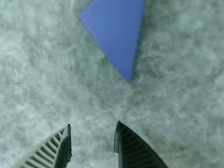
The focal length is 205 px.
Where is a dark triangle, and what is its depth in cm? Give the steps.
Pixel: (117, 28)
Edge pixels: (88, 30), (139, 39)
Size in pixels = √((139 - 88)² + (39 - 30)²) = 52 px
Physical size ≈ 2.8 cm
Depth = focal length · physical size / size in pixels = 205 · 2.8 / 52 = 11.0 cm
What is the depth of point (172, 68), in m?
0.127
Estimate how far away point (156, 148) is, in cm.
14.5
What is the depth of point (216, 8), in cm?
11.7
